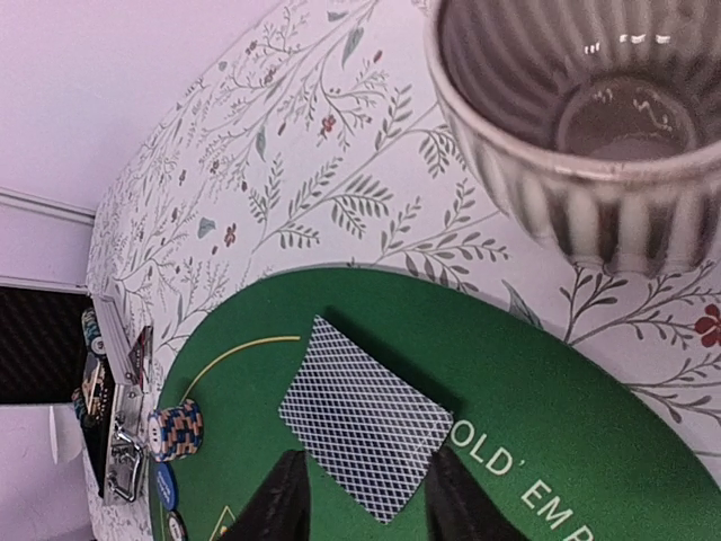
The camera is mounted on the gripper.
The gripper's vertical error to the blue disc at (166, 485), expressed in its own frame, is 0.21 m down.
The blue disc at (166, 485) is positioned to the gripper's left.
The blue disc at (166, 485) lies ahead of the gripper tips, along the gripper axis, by 0.11 m.
